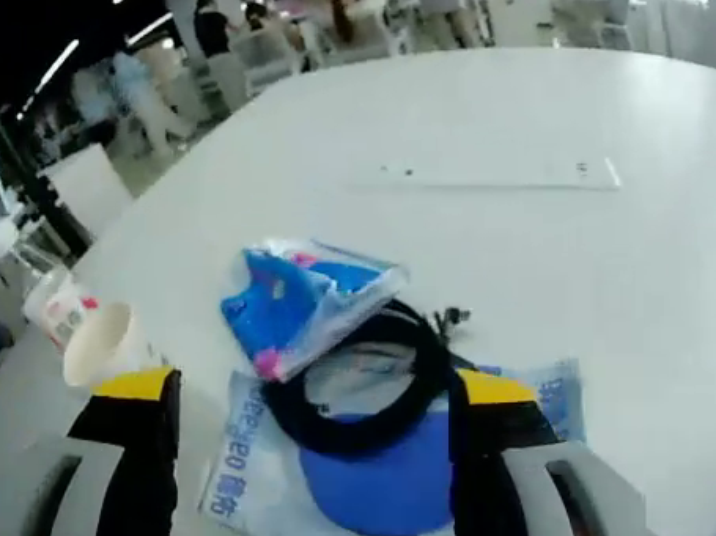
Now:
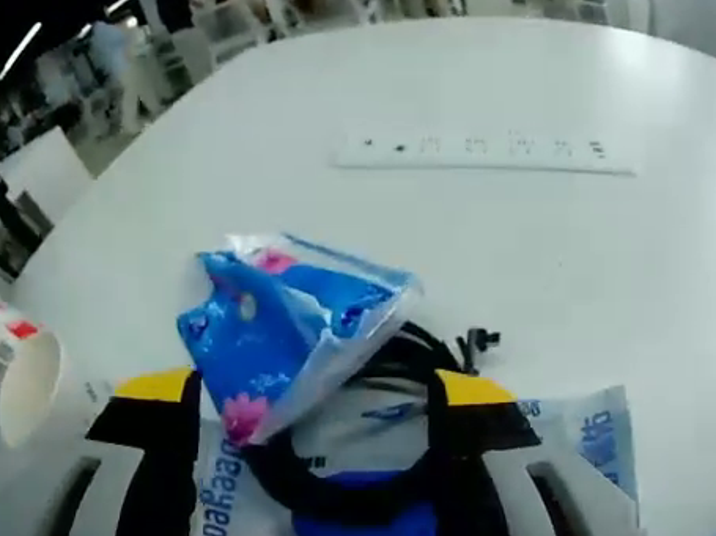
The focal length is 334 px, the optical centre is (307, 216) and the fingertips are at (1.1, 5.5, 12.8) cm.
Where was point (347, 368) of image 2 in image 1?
[347, 325]
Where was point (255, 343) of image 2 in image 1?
[283, 314]
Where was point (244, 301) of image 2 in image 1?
[276, 285]
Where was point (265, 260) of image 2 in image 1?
[294, 258]
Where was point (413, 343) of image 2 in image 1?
[404, 321]
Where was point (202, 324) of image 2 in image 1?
[241, 305]
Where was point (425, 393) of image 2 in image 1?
[410, 356]
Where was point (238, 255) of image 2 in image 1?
[273, 253]
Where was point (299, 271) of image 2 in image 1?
[320, 265]
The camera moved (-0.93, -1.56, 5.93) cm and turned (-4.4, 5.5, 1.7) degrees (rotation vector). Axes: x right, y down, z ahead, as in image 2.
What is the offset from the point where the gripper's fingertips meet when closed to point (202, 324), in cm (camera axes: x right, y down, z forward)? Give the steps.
Same point in image 1: (241, 305)
Lens distortion: too large to triangulate
Depth ~ 19.5 cm
Right of the camera ~ -6.6 cm
Down from the camera ~ 6.8 cm
Offset = (right, down, depth) - fingertips = (-6.6, 6.8, 19.5) - (1.1, 5.5, 12.8) = (-7.7, 1.3, 6.7) cm
Would closing now pinch that exact spot? no
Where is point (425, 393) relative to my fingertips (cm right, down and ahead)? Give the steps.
Same point in image 1: (410, 356)
Lens distortion: too large to triangulate
Depth ~ 13.7 cm
Right of the camera ~ 5.7 cm
Down from the camera ~ 8.5 cm
Offset = (right, down, depth) - fingertips = (5.7, 8.5, 13.7) - (1.1, 5.5, 12.8) = (4.6, 3.0, 0.9) cm
Would closing now pinch that exact spot? no
